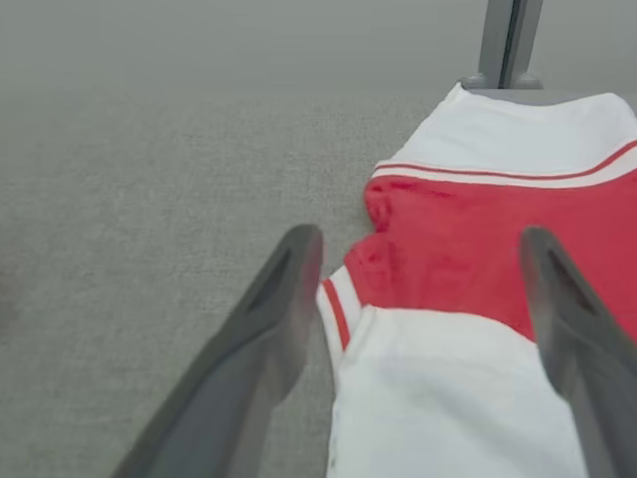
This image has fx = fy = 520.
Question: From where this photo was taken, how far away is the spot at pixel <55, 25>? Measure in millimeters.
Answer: Depth: 627 mm.

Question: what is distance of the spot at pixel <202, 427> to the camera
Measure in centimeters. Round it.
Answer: The camera is 7 cm from the spot at pixel <202, 427>.

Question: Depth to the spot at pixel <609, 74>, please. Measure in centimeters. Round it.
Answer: It's roughly 60 cm from the lens.

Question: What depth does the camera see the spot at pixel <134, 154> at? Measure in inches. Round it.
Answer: It's 12 in away.

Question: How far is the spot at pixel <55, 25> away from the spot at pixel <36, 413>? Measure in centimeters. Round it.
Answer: 56 cm or so.

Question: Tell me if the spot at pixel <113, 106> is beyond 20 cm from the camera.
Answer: yes

